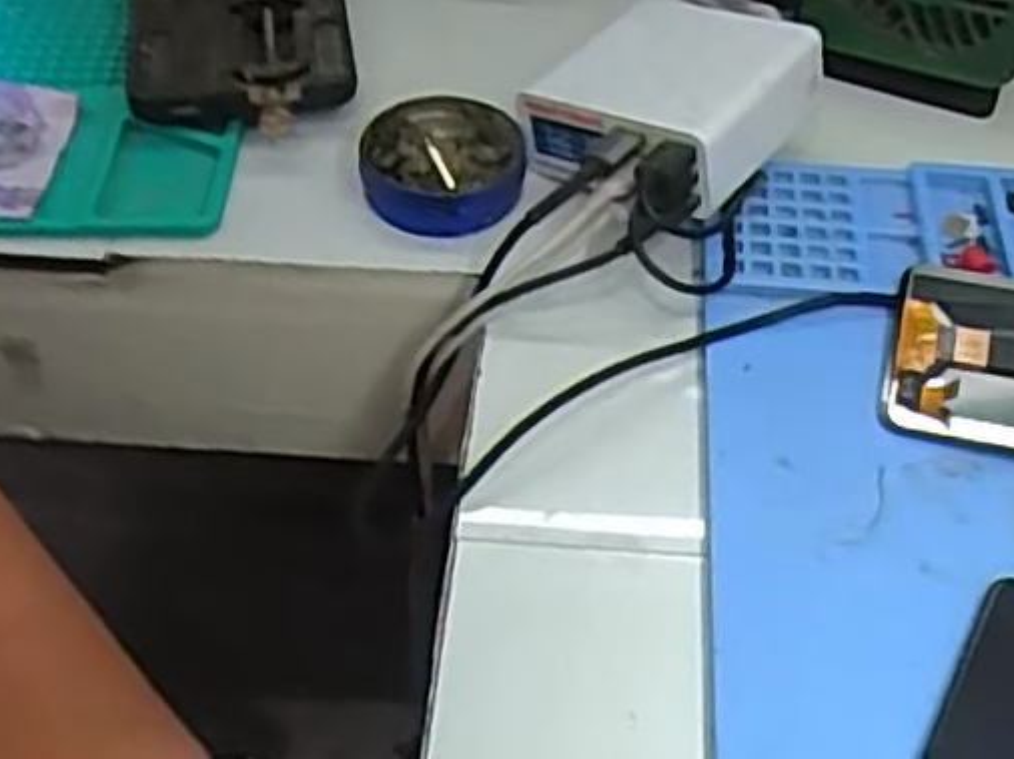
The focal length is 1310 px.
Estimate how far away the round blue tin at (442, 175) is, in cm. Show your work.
Opposite edges: (357, 165), (526, 165)
Real span ≈ 6.4 cm
Span in pixels = 526 − 357 = 169 px
Distance from the camera = focal length × real span / span in pixels = 1310 × 6.4 / 169 = 49.6 cm
